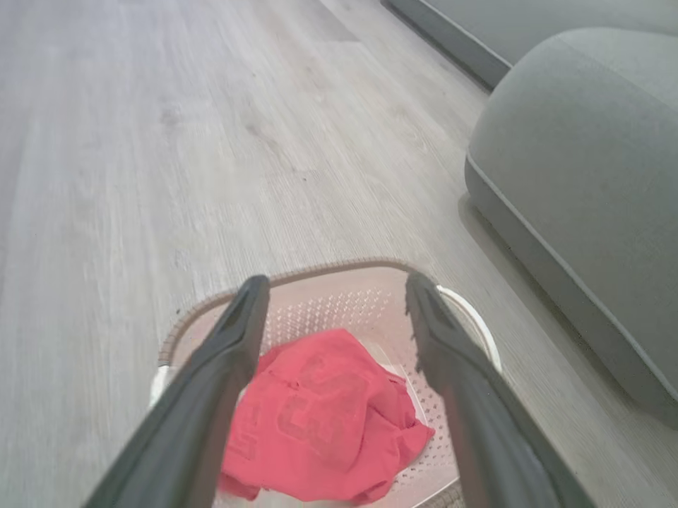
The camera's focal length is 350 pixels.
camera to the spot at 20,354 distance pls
42.7 cm
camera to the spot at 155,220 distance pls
58.5 cm
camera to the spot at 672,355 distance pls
39.6 cm
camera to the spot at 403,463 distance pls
39.7 cm
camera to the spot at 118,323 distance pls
47.3 cm
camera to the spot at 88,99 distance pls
75.2 cm
